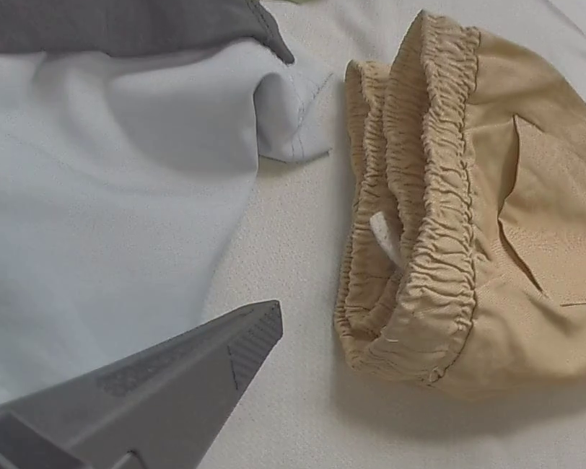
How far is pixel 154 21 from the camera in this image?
4.78 inches

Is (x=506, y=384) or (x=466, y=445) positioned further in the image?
(x=466, y=445)

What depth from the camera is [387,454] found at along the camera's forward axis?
144 mm

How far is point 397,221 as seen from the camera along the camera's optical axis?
0.14 m

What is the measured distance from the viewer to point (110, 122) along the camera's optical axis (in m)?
0.12

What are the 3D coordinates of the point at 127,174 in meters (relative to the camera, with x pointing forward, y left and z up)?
(0.123, 0.053, 0.016)

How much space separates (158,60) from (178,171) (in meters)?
0.04

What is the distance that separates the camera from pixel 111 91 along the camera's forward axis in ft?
0.39

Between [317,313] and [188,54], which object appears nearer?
[188,54]

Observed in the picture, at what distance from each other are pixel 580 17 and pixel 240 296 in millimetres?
641

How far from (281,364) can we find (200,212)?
60 mm

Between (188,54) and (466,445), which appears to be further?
(466,445)

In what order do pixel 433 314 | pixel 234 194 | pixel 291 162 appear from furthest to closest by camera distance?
pixel 291 162 → pixel 234 194 → pixel 433 314

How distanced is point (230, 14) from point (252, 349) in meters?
0.12

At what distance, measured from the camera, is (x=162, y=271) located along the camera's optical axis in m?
0.12

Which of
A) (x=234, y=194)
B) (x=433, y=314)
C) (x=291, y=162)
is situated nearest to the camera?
(x=433, y=314)

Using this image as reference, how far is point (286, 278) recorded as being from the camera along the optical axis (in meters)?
0.15

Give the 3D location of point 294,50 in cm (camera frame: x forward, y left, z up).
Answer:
(17.4, 0.4, 8.8)

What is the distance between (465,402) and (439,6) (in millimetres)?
275

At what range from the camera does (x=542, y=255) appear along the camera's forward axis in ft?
0.54

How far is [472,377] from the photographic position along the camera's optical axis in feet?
0.41

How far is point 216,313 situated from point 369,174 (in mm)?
78

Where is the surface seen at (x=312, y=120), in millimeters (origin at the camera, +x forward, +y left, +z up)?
(165, -7, 50)
